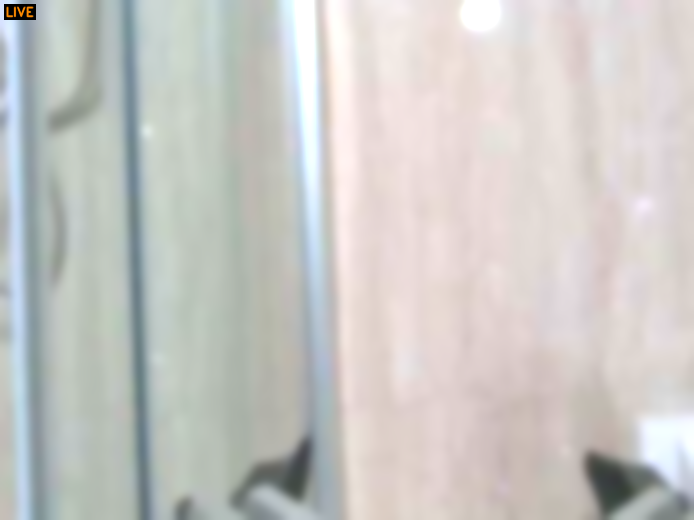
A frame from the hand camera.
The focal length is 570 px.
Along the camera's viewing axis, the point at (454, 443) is 75 cm out.
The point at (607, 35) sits 74 cm from the camera.
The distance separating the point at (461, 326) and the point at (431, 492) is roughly 17 cm.
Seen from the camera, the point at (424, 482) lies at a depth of 76 cm.
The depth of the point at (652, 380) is 68 cm.
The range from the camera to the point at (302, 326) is 79 cm.
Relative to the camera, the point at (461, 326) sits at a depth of 76 cm.
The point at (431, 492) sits 75 cm from the camera.
